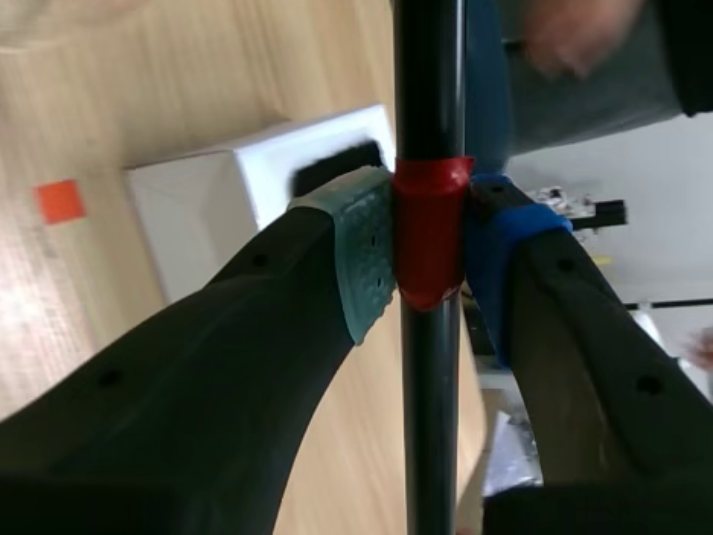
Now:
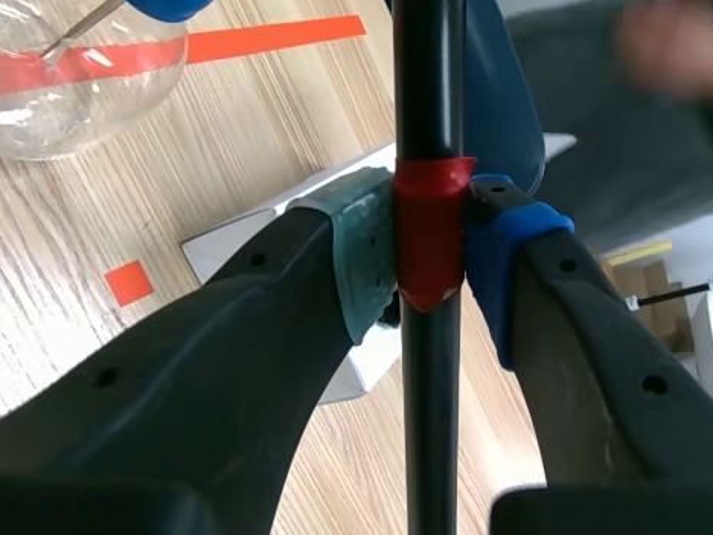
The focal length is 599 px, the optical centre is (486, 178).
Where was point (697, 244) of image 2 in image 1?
[633, 265]
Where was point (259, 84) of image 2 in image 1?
[238, 19]
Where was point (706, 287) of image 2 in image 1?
[635, 307]
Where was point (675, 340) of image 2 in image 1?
hidden
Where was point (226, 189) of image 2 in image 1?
[182, 122]
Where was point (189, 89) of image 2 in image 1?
[164, 9]
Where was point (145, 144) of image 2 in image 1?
[104, 56]
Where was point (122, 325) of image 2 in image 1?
[45, 246]
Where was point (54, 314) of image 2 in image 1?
out of view
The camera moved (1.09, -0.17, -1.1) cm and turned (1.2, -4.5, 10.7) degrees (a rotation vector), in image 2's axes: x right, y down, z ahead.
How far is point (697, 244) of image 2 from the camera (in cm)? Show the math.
In image 1: (633, 265)
Lens distortion: small
Without the rotation = (633, 265) rotated by (-1.2, 4.5, -10.7) degrees = (700, 246)
Parallax in x = 700 − 697 = 3 px, too small to triangulate
Depth ≈ 251.5 cm
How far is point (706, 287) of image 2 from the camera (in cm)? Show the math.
In image 1: (635, 307)
Lens distortion: small
Without the rotation = (635, 307) rotated by (-1.2, 4.5, -10.7) degrees = (710, 288)
Parallax in x = 710 − 706 = 4 px, too small to triangulate
Depth ≈ 176.5 cm
